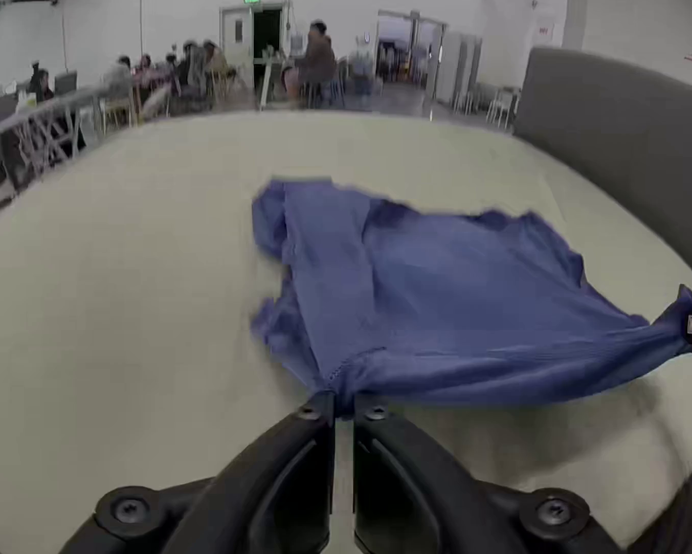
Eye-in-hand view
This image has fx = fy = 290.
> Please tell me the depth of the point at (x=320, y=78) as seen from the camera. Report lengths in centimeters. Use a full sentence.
The distance from the camera to the point at (x=320, y=78) is 328.0 cm.
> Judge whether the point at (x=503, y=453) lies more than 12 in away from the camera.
no
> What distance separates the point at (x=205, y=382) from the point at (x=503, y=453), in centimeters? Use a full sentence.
As the crow flies, the point at (x=205, y=382) to the point at (x=503, y=453) is 24.7 cm.
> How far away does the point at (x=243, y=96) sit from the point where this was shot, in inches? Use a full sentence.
The range from the camera to the point at (x=243, y=96) is 186.1 in.
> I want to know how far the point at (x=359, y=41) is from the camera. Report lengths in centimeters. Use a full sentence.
From the lens, the point at (x=359, y=41) is about 515.6 cm away.
